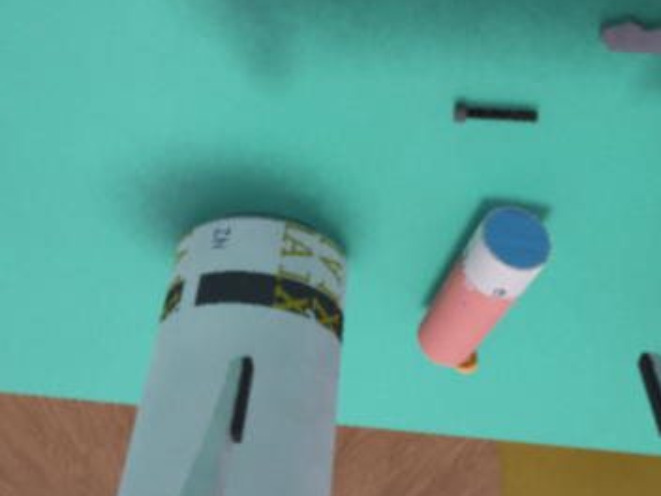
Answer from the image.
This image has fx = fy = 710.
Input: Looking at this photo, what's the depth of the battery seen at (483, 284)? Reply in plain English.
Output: The distance between the lens and the battery seen at (483, 284) is 20.0 cm.
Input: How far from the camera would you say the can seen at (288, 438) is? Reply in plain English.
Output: The distance between the lens and the can seen at (288, 438) is 18.0 cm.
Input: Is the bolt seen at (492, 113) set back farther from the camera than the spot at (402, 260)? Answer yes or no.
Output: no
